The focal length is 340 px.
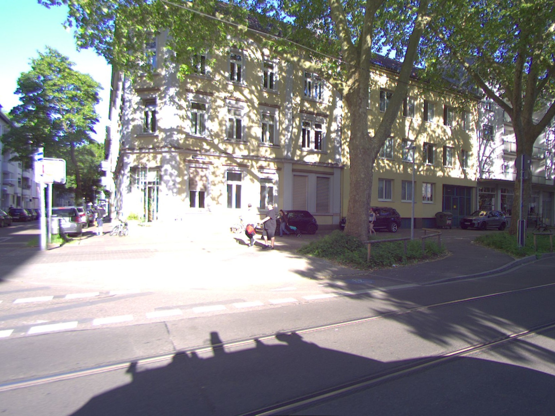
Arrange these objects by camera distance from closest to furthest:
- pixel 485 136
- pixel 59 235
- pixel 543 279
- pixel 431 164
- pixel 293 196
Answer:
pixel 543 279 → pixel 59 235 → pixel 293 196 → pixel 431 164 → pixel 485 136

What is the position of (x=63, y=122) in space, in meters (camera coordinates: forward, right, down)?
(32.75, -19.40, -7.45)

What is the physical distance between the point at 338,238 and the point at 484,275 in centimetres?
515

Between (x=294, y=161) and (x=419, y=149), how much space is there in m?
12.7

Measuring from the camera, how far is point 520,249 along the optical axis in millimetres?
12430

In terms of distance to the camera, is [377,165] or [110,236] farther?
[377,165]

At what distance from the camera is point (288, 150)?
23.4 m

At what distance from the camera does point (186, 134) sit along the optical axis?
67.1 feet

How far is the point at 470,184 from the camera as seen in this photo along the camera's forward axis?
32.9 m

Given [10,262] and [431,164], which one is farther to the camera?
[431,164]

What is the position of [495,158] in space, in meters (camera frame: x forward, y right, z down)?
(34.47, 23.03, -4.97)

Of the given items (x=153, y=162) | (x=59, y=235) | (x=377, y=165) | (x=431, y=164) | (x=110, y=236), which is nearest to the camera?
(x=59, y=235)

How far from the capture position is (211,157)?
21155mm

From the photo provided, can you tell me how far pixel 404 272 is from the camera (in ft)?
28.2

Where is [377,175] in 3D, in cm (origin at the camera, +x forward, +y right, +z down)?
(2732, 819, -257)

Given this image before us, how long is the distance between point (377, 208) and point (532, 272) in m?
15.5

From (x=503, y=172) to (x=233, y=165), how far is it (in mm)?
29468

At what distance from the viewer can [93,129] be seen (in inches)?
1350

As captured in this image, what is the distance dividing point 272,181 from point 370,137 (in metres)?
10.9

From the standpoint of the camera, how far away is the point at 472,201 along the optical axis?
32907mm

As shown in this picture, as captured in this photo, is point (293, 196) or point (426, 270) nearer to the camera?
point (426, 270)

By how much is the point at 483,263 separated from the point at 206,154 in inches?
632

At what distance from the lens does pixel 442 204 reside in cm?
3115
